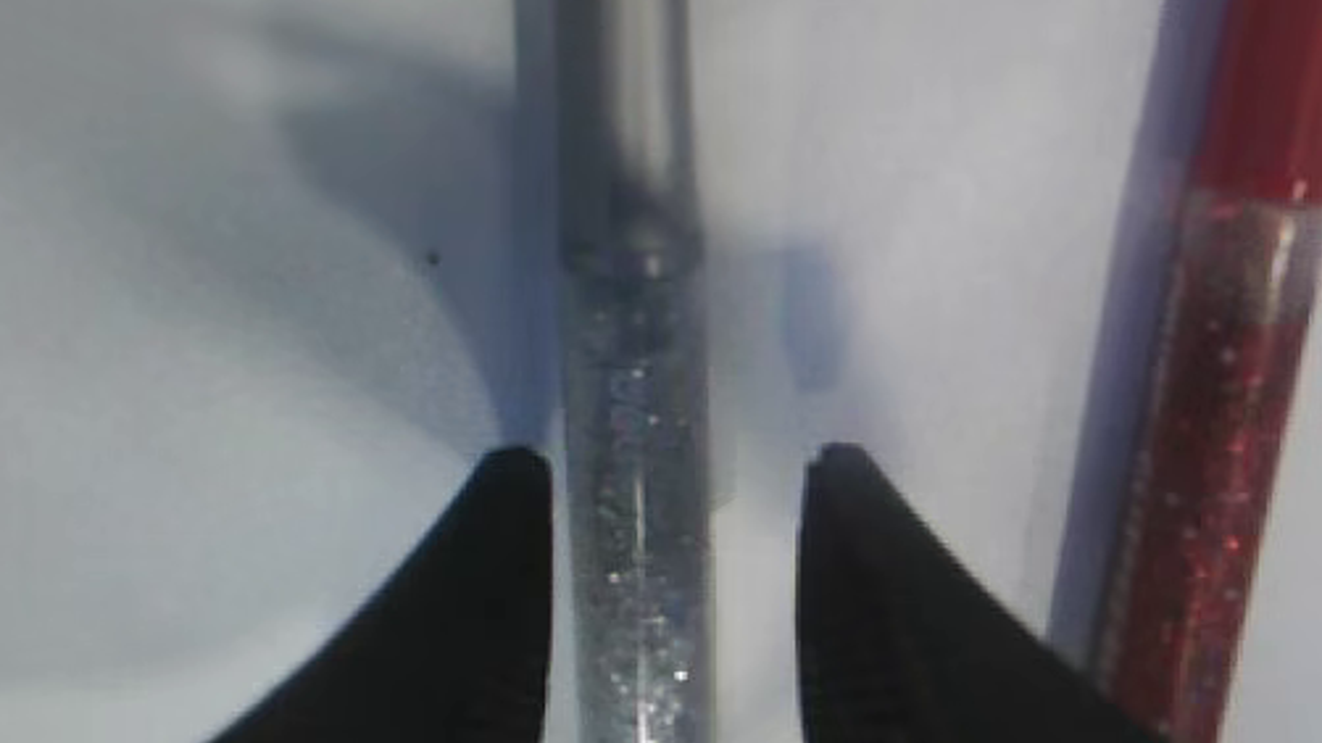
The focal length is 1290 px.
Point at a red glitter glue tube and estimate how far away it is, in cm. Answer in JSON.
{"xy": [1270, 154], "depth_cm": 12.7}
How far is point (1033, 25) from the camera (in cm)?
13.1
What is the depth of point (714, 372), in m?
0.135
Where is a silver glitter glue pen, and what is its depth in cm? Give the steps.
Position in the image: (633, 320)
Edge pixels: (563, 398), (703, 393)
Size in the image = √((703 − 563)² + (398 − 393)²) = 140 px
Actual size ≈ 1.4 cm
Distance from the camera = focal length × actual size ÷ size in the image = 1290 × 1.4 ÷ 140 = 12.9 cm
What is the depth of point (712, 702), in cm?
14.2
